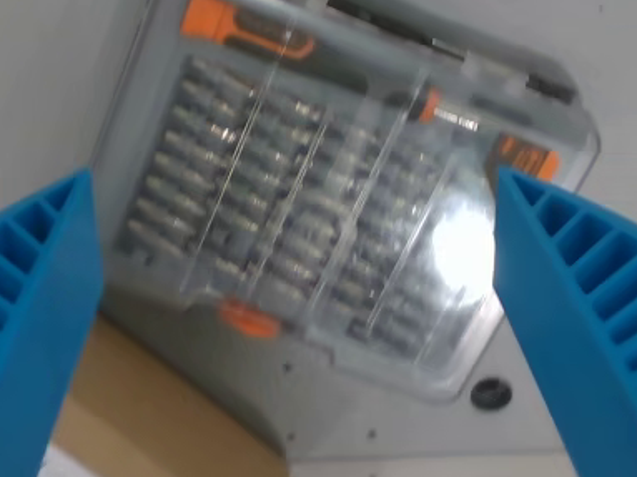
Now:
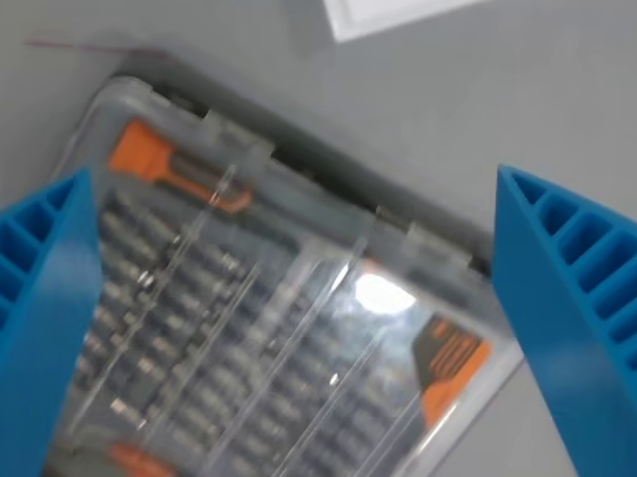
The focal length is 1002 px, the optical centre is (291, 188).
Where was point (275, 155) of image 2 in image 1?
[331, 3]
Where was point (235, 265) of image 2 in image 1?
[308, 112]
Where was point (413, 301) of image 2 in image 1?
[478, 125]
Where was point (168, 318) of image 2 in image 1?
[254, 173]
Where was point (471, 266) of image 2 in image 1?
[529, 86]
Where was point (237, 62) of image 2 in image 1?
out of view
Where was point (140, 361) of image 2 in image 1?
[234, 218]
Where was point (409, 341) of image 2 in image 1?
[480, 164]
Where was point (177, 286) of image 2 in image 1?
[257, 141]
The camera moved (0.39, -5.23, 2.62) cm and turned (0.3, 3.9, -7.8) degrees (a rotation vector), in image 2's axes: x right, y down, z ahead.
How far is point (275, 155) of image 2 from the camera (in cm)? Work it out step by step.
In image 1: (331, 3)
Lens distortion: small
Without the rotation = (331, 3) rotated by (-0.3, -3.9, 7.8) degrees = (287, 11)
Parallax in y = 11 - 155 = -144 px
Pixels from centre = 11 - 188 = -177 px
Depth = (focal length * move down - pixels from centre * move ahead) / parallax = (1002 * (-5.23) - (-177) * 2.62) / (-144) = (-5240.46 - (-463.74)) / (-144) = -4776.72 / (-144) = 33.2 cm
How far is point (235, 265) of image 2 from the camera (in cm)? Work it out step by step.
In image 1: (308, 112)
Lens distortion: small
Without the rotation = (308, 112) rotated by (-0.3, -3.9, 7.8) degrees = (250, 116)
Parallax in y = 116 - 265 = -149 px
Pixels from centre = 116 - 188 = -72 px
Depth = (focal length * move down - pixels from centre * move ahead) / parallax = (1002 * (-5.23) - (-72) * 2.62) / (-149) = (-5240.46 - (-188.64)) / (-149) = -5051.82 / (-149) = 33.9 cm
